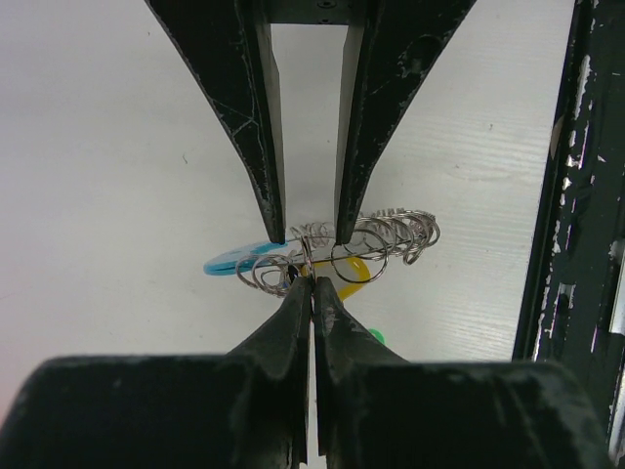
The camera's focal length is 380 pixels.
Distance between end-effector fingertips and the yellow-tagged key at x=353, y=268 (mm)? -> Around 19 millimeters, I'd say.
